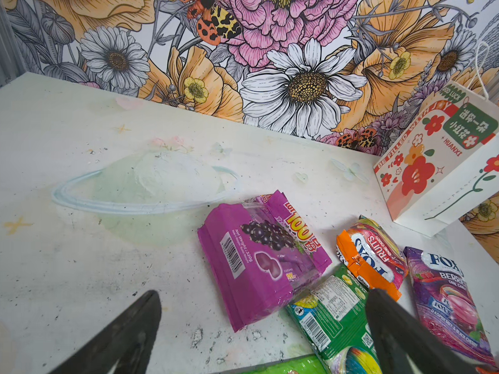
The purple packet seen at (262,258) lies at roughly 255 mm from the camera.
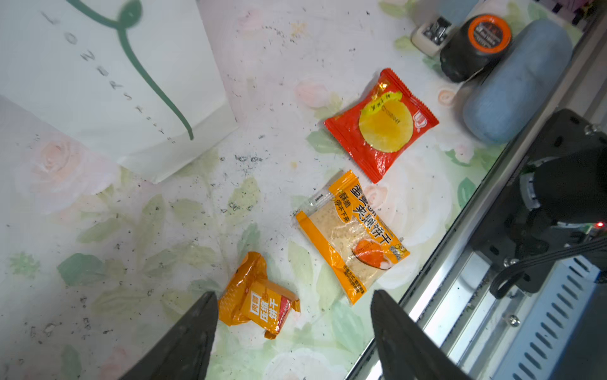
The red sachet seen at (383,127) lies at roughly 235 mm from the camera.
